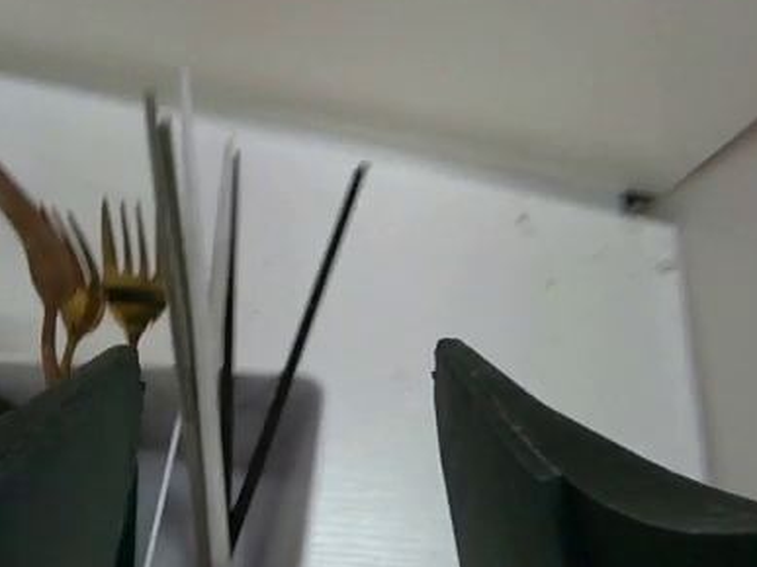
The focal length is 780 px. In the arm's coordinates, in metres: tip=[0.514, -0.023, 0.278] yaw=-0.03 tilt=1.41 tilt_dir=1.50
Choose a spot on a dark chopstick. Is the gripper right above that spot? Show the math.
Dark chopstick: pixel (239, 509)
Spot straight below the gripper: (209, 519)
Offset right in the picture ≈ 0.013 m
Offset up in the picture ≈ 0.007 m
Picture right, in the arm's axes = (cos(yaw), sin(yaw)) = (cos(-0.03), sin(-0.03)) = (1.000, -0.030)
Picture up, in the arm's axes = (-sin(yaw), cos(yaw)) = (0.030, 1.000)
Move = offset right × picture right + offset up × picture up = 0.013 × (1.000, -0.030) + 0.007 × (0.030, 1.000) = (0.013, 0.007) m
Goal = tip + move = (0.514, -0.023) + (0.013, 0.007) = (0.527, -0.016) m
Length of the move = √(0.013² + 0.007²) = 0.015 m
Lined up (within 0.02 m)? 0.015 < 0.02, so yes
